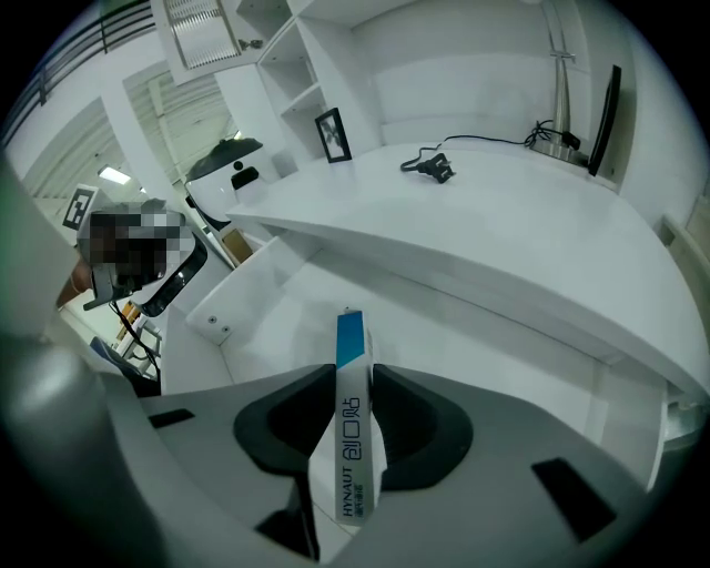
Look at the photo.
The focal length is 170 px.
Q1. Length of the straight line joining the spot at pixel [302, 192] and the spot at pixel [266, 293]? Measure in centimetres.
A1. I get 19.3 centimetres.

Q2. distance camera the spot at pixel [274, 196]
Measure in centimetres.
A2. Its depth is about 32.3 centimetres.

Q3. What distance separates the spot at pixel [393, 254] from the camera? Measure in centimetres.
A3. Maybe 11.3 centimetres.

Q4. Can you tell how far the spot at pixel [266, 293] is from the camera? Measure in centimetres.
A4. Looks like 28.8 centimetres.

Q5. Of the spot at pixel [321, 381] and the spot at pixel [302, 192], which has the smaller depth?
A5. Should be the spot at pixel [321, 381].

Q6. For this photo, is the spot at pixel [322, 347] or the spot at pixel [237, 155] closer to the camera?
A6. The spot at pixel [322, 347], by the look of it.

